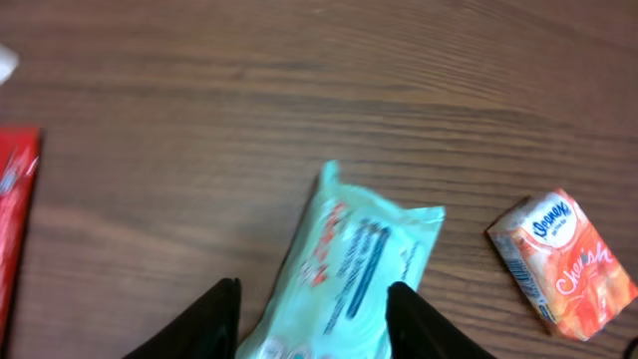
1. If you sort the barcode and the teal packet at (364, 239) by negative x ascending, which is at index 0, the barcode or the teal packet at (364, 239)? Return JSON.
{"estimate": "the barcode"}
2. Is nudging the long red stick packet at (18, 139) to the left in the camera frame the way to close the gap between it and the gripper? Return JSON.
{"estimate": "no"}
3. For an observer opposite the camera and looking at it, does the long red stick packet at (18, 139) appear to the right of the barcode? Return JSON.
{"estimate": "yes"}
